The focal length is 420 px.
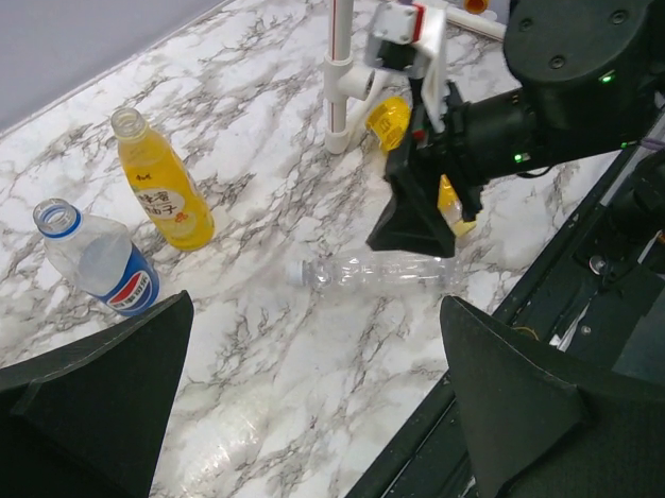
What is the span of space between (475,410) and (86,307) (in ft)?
1.761

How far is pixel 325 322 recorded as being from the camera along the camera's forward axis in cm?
52.1

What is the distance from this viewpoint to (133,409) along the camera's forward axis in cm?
10.6

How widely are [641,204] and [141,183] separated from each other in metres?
0.602

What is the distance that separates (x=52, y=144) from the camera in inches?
24.83

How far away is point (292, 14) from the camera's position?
0.775m

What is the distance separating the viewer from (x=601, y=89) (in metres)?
0.203

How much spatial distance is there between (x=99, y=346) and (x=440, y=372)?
1.499ft

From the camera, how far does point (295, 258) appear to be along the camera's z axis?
0.558m

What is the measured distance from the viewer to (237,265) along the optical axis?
551 mm

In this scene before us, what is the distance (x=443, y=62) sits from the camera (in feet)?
0.878

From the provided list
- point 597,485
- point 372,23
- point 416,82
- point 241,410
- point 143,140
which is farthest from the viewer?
point 241,410

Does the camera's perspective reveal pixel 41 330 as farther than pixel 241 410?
Yes

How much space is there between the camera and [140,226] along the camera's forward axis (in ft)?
1.879

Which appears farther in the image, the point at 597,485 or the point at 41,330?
the point at 41,330

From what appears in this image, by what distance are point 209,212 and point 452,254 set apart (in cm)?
33.8

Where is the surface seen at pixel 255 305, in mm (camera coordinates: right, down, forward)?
(-98, 71, 528)

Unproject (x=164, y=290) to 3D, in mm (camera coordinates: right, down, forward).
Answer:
(-216, 53, 534)

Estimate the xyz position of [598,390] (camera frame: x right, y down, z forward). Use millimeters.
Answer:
(43, 23, 66)

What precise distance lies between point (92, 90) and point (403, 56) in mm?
624

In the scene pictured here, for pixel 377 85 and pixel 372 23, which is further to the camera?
pixel 377 85

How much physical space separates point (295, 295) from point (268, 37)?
0.491m

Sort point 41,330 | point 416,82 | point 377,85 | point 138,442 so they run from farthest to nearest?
point 377,85, point 41,330, point 416,82, point 138,442
